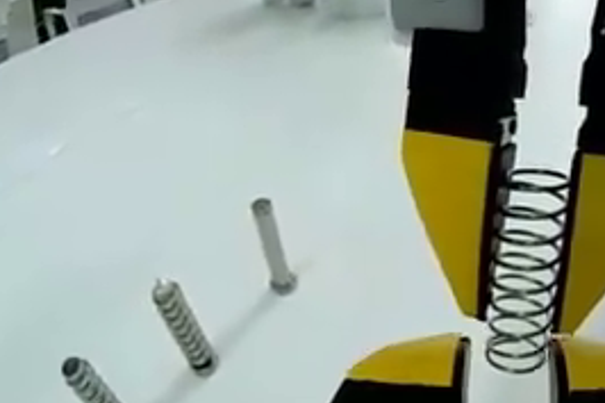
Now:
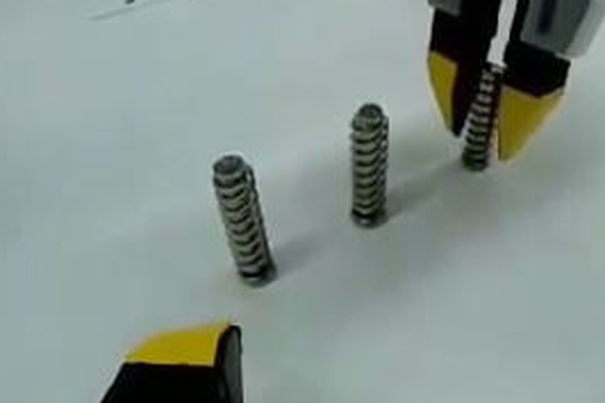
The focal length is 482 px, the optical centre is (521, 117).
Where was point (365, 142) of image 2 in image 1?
[169, 310]
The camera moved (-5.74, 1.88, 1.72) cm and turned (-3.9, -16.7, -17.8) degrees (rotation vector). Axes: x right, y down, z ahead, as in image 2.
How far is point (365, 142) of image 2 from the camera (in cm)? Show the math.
Match in image 1: (169, 310)
Lens distortion: too large to triangulate
Estimated depth ≈ 18.3 cm
